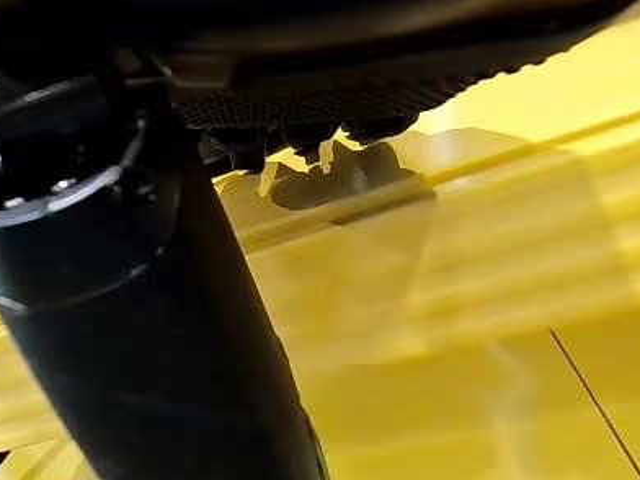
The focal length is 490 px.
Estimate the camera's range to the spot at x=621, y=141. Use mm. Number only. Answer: 136
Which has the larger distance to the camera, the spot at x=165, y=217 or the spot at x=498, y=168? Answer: spot at x=498, y=168
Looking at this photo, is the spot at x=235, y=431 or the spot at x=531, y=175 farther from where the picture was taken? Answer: spot at x=531, y=175
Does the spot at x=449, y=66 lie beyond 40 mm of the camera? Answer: Yep.
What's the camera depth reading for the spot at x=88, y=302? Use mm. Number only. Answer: 59
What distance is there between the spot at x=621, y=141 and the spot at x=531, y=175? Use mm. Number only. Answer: 23
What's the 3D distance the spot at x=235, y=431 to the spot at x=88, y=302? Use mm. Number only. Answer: 30
